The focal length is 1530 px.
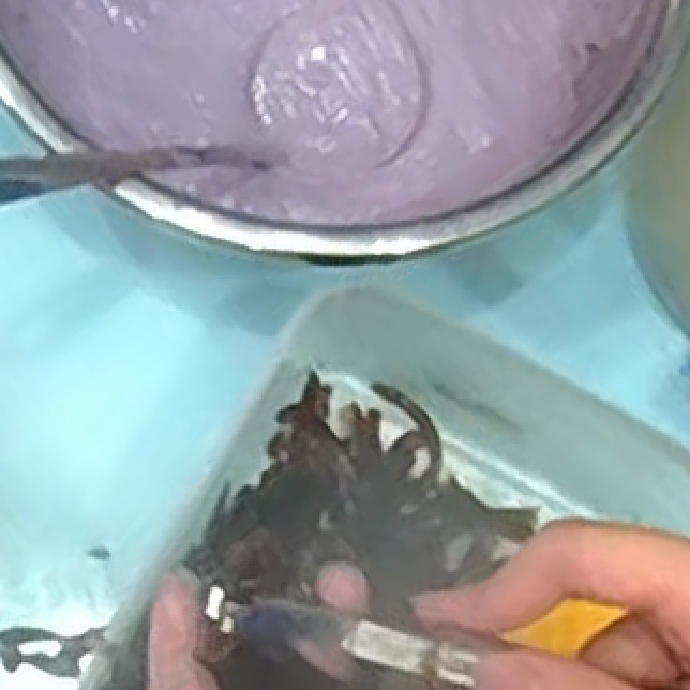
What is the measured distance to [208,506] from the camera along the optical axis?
20.62 inches

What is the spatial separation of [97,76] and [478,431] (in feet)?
0.651

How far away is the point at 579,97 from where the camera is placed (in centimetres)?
59.5

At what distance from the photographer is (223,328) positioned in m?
0.590

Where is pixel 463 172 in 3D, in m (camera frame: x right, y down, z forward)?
(0.045, -0.066, 0.584)

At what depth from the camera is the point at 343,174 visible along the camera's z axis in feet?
1.909

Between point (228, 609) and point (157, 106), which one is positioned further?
point (157, 106)

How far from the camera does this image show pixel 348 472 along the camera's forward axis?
0.568 m

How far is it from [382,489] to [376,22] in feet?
0.599

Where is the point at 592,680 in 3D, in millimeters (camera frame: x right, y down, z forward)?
(59, 80, 377)

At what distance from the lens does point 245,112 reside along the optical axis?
0.587m

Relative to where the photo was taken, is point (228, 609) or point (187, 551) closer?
point (228, 609)

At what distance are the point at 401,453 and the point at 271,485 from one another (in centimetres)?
5.1

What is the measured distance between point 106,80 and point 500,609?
285 millimetres

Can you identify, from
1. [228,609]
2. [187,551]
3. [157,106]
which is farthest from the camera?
[157,106]

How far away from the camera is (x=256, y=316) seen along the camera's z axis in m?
0.591

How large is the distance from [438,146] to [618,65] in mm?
77

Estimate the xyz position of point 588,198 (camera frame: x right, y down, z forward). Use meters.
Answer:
(0.098, -0.059, 0.621)

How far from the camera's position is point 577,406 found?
53.6cm

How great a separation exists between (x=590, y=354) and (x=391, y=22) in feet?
0.499

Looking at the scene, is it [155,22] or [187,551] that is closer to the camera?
[187,551]

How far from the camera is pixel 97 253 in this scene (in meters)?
0.591

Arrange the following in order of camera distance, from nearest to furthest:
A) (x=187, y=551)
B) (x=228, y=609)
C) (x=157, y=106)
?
(x=228, y=609)
(x=187, y=551)
(x=157, y=106)
